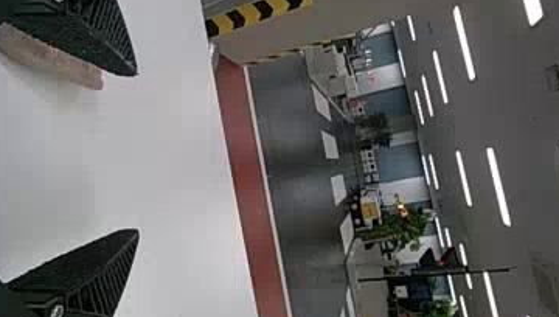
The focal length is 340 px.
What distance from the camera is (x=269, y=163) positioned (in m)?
3.203

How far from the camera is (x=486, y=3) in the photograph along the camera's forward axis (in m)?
4.532

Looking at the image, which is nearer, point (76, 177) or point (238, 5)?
point (76, 177)

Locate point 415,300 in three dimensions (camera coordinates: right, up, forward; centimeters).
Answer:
(451.7, -474.3, 1147.2)

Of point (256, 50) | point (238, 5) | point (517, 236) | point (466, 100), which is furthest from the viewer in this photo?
point (466, 100)

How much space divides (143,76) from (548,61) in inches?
163.00

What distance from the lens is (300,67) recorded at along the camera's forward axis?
5.895m

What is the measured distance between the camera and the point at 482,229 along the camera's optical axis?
23.669 feet

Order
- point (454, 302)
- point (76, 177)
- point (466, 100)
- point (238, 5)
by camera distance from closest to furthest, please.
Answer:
point (76, 177), point (238, 5), point (466, 100), point (454, 302)

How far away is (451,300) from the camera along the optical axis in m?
11.388

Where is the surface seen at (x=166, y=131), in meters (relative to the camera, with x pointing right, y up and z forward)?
(-0.116, 0.028, 0.341)

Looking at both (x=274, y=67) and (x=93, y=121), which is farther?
(x=274, y=67)

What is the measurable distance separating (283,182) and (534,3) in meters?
2.999

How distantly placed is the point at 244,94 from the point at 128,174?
269.8 cm

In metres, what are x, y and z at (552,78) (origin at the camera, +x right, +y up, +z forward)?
(2.613, 0.771, 3.291)

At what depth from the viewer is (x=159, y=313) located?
0.278 m

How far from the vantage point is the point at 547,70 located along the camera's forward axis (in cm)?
333.3

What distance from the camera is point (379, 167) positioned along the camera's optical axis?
12069 mm

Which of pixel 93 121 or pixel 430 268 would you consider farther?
pixel 430 268

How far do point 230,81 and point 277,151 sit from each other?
3.600 feet

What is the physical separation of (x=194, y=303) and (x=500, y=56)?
5256 millimetres

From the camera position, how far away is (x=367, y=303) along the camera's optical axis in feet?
24.436

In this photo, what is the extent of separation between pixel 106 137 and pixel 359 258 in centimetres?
798.6
